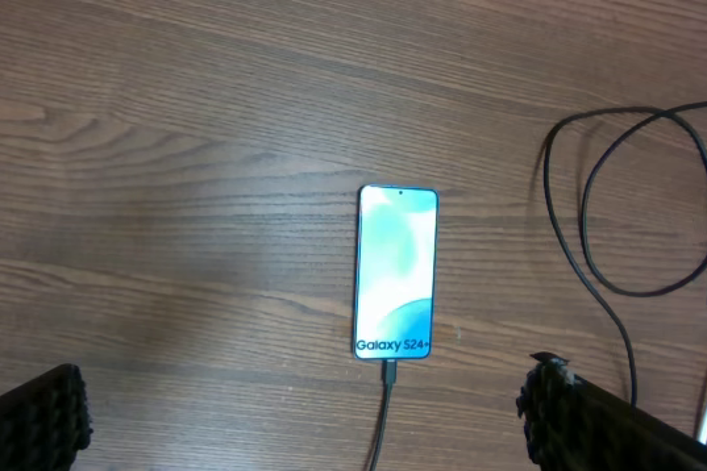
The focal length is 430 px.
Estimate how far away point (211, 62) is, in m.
0.359
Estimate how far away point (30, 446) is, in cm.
7.4
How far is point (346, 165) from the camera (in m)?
0.385
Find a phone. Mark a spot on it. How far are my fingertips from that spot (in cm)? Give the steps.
Where the fingertips would meet: pixel (288, 389), depth ~ 9.5 cm
Phone: pixel (399, 209), depth ~ 38.6 cm
Forward = object depth - fingertip depth = 38.6 - 9.5 = 29.1 cm
Right of the fingertips ~ 9.7 cm
Down from the fingertips ~ -5.9 cm
Distance = sqrt(forward**2 + right**2 + down**2) = sqrt(29.1**2 + 9.7**2 + (-5.9)**2) = 31.2 cm
